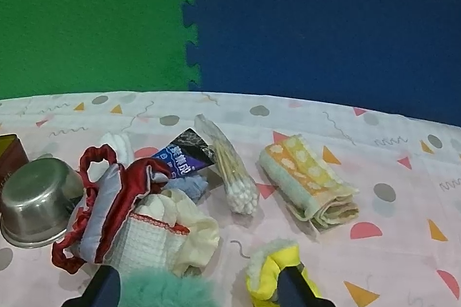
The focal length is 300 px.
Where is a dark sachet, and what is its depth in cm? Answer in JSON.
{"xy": [186, 156], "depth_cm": 30.3}
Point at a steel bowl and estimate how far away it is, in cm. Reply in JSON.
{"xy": [38, 197], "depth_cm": 28.1}
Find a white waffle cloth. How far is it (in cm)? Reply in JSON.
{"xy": [150, 243], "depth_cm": 20.2}
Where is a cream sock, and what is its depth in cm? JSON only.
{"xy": [198, 238], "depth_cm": 24.4}
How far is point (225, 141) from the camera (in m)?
0.305
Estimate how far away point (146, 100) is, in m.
0.497
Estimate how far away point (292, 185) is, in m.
0.284
